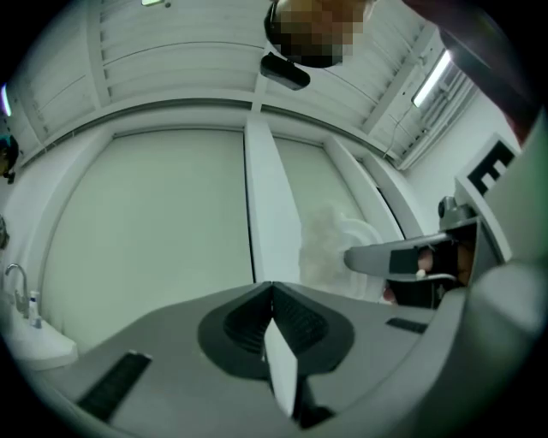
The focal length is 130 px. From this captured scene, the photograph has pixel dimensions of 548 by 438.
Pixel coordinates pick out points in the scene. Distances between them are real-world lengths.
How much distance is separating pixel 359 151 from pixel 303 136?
36.07 inches

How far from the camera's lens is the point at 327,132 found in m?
1.293

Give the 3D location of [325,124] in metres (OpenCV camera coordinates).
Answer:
(0.632, -1.178, 1.303)

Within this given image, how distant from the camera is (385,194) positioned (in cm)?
125.4

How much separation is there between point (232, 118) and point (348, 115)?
150.3 cm

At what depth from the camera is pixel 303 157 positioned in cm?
119.9

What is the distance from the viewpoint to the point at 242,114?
3.256 feet

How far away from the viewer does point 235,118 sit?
1011mm

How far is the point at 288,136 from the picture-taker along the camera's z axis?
4.020ft

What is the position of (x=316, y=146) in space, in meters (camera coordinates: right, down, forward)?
(0.514, -0.899, 1.406)

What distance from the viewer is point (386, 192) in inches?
48.79

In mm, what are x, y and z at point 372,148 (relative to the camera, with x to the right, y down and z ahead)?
(1556, -1137, 1582)

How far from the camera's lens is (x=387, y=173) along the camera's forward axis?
47.71 inches

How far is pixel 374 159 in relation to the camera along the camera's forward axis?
1334 millimetres
